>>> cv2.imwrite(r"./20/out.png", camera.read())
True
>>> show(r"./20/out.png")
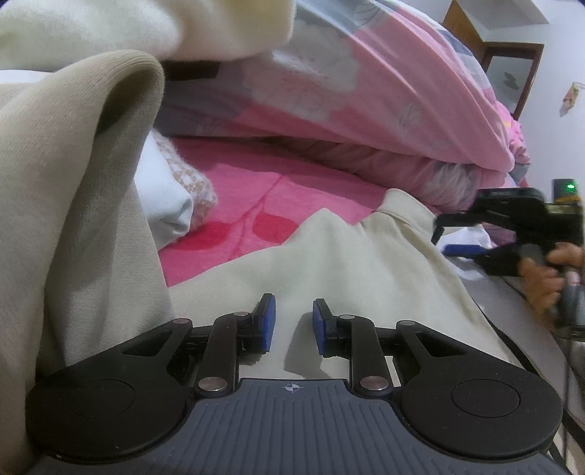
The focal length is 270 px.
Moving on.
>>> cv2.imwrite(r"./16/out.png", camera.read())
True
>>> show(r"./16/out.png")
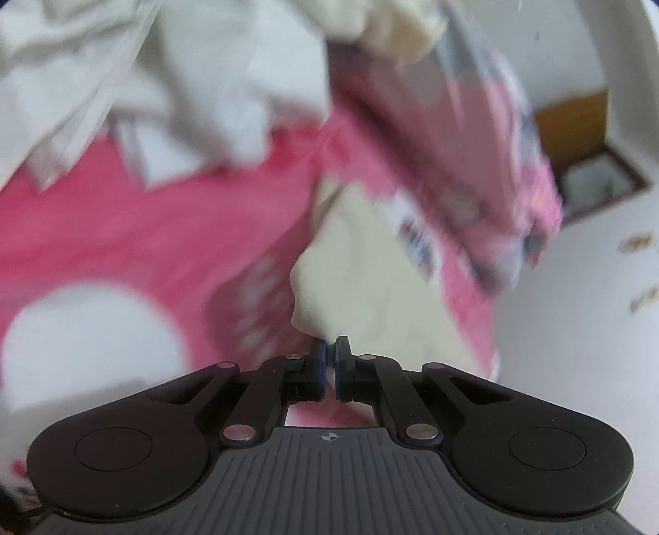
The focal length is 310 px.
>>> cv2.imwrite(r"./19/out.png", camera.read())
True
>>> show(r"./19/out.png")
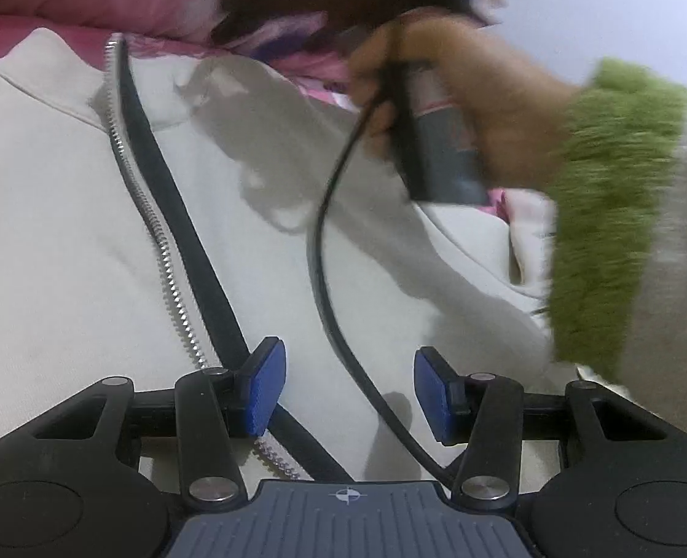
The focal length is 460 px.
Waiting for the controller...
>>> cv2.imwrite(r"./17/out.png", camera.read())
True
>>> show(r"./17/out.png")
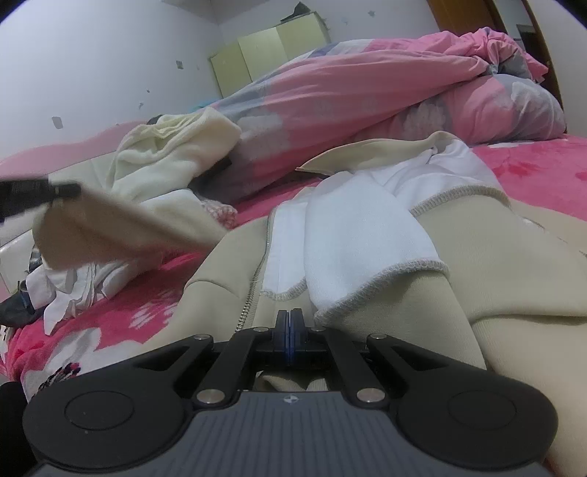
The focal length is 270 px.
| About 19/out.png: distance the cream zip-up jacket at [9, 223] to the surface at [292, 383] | 4.3 in |
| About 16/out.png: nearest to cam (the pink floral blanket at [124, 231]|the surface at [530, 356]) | the pink floral blanket at [124, 231] |
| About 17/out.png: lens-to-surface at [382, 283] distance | 4.0 in |
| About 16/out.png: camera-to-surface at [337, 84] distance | 18.7 in |
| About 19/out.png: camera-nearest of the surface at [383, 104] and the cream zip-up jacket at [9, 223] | the cream zip-up jacket at [9, 223] |
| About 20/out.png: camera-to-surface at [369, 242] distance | 9.0 in |
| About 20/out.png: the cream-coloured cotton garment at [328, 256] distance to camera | 7.3 in |
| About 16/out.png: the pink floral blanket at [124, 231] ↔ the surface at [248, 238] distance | 3.5 in |
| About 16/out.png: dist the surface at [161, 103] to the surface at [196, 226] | 3.2 in |
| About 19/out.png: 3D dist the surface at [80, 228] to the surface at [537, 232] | 14.3 in |
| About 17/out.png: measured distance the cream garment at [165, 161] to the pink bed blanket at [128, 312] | 12.6 in |
